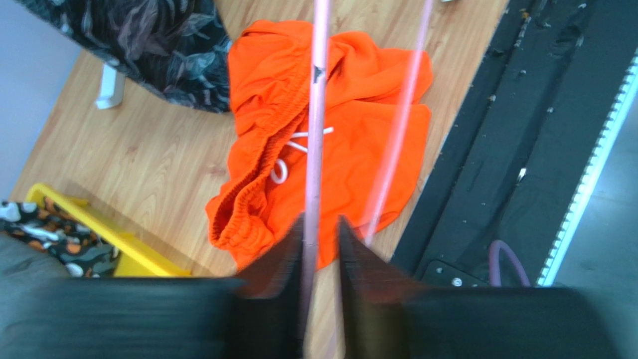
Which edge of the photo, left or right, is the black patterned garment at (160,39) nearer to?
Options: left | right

left

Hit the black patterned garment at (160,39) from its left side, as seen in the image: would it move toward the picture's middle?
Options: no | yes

yes

